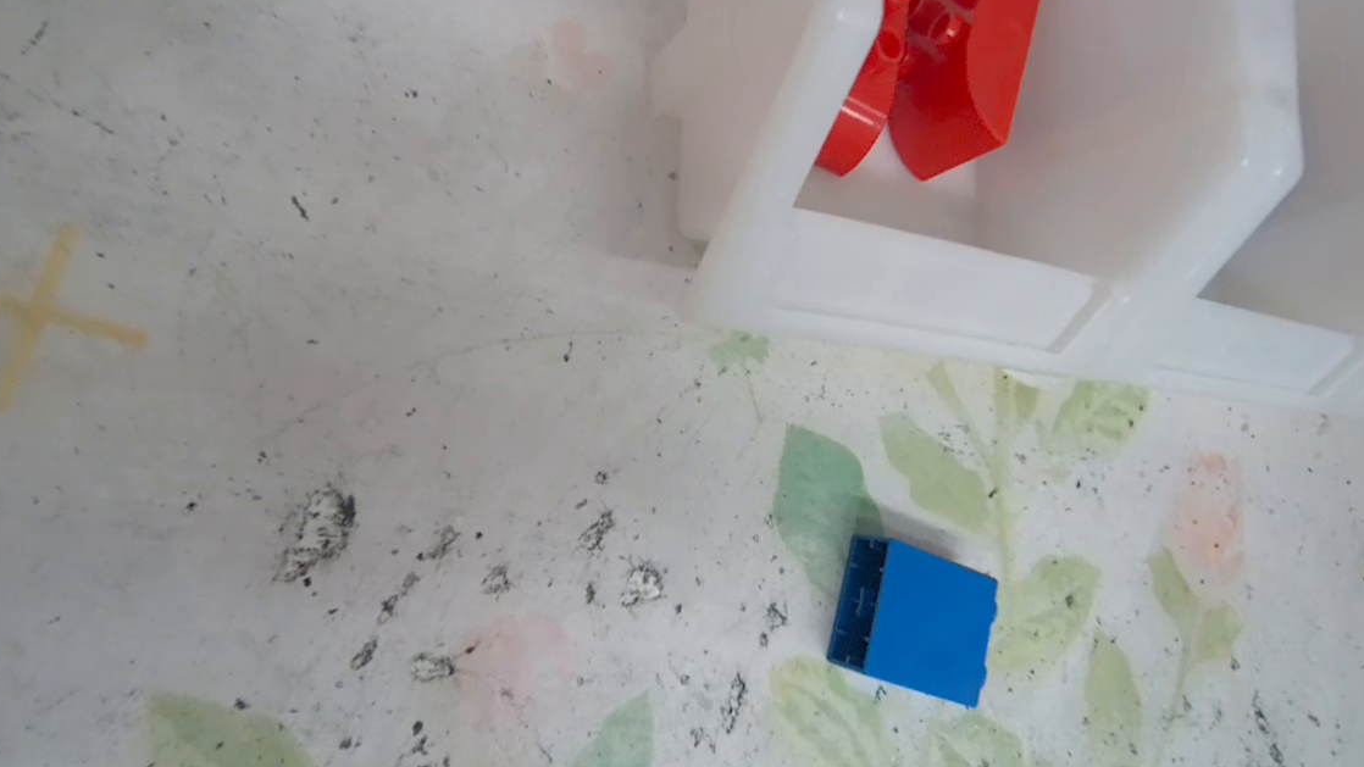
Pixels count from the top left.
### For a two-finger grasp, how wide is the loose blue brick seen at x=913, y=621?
4.0 cm

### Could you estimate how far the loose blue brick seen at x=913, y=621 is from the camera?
19.9 cm

